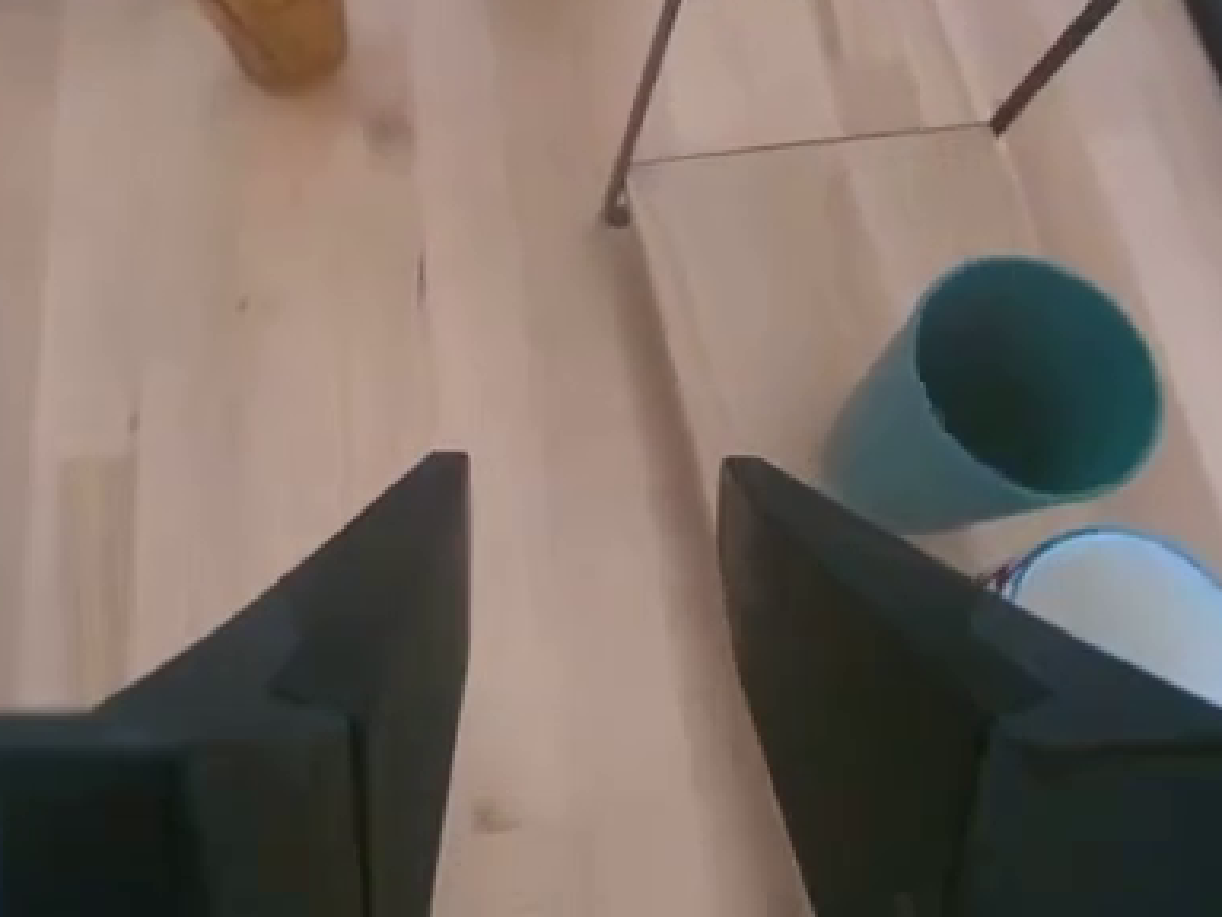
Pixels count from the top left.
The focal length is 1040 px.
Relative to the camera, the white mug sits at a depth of 13 in.
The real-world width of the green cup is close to 4 in.
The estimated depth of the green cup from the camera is 16 in.
